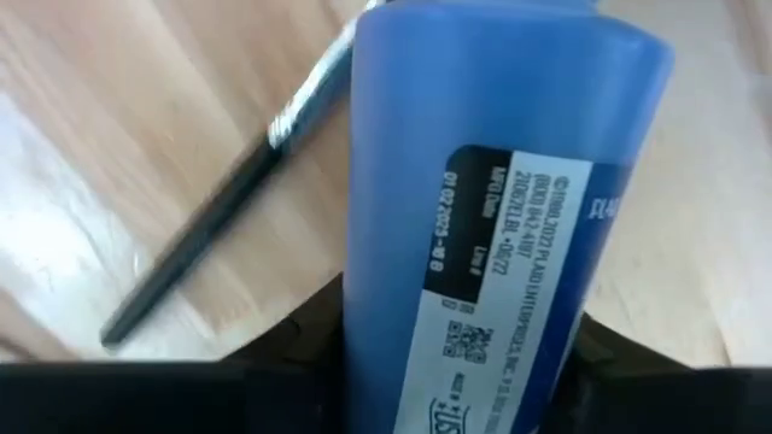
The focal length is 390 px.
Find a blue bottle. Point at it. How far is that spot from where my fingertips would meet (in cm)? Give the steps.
Where the fingertips would meet: at (424, 284), depth ≈ 10.9 cm
Blue bottle: at (508, 88), depth ≈ 4.9 cm
Ahead = object depth - fingertip depth = 4.9 - 10.9 = -6.0 cm
Right of the fingertips ≈ 0.5 cm
Down from the fingertips ≈ -3.5 cm
Distance = sqrt(ahead^2 + right^2 + down^2) = sqrt((-6.0)^2 + 0.5^2 + (-3.5)^2) = 7.0 cm
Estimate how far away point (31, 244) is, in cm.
11.0
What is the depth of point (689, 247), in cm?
10.8
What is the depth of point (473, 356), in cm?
6.0
